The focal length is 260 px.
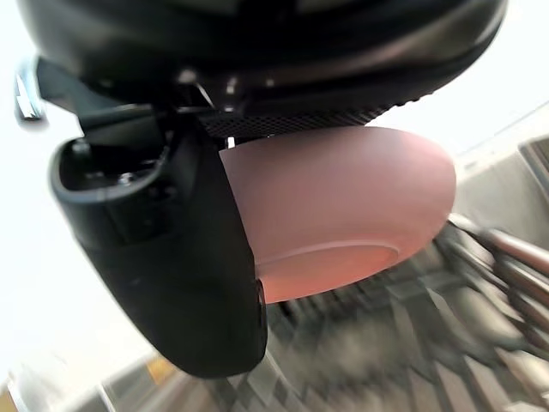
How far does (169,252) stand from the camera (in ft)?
0.169

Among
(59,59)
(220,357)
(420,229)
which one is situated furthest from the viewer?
(420,229)

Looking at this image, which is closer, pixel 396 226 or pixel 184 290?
pixel 184 290

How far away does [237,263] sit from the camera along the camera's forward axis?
62mm

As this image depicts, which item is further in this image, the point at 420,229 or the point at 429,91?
the point at 420,229

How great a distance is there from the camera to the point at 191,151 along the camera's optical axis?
0.169 ft

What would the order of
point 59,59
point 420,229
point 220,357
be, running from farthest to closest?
point 420,229 → point 220,357 → point 59,59

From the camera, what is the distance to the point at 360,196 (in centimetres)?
7.8

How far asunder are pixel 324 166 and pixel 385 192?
22 millimetres

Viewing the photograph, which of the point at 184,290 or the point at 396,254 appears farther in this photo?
the point at 396,254

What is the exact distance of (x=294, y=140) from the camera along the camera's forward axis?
74 mm

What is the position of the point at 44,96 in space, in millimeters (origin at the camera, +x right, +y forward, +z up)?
(-44, 48, 21)

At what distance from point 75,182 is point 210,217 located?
0.080ft

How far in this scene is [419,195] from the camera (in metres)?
0.085

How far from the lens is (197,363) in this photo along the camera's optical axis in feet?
0.224

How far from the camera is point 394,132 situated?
0.077 meters

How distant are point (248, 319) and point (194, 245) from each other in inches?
1.12

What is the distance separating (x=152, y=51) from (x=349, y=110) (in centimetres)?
4.3

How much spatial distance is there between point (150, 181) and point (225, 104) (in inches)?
0.84

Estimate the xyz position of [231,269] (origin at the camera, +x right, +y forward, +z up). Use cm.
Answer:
(-1.1, 6.1, -1.4)

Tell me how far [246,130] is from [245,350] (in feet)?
0.196

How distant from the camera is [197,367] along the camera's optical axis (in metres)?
0.069

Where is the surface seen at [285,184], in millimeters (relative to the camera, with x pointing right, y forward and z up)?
(2, 74, 7)
